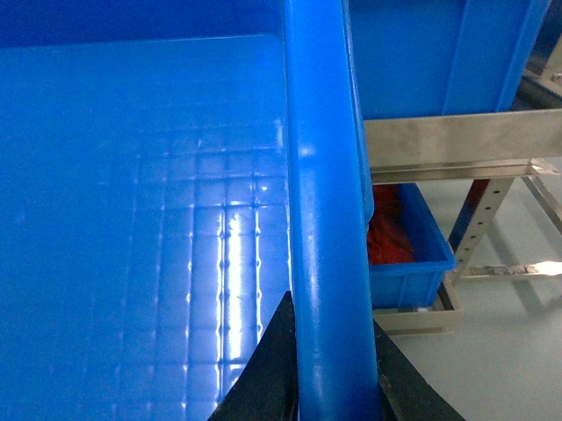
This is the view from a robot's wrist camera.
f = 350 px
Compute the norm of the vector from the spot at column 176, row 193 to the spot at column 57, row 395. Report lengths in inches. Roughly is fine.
6 inches
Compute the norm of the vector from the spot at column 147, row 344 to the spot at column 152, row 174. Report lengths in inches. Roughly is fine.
5 inches
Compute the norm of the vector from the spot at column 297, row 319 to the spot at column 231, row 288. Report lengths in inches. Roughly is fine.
6 inches
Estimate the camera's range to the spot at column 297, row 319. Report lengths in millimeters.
74 millimeters
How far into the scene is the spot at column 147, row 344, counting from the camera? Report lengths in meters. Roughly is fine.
0.21 meters
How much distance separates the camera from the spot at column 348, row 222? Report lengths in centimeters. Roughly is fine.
8 centimeters
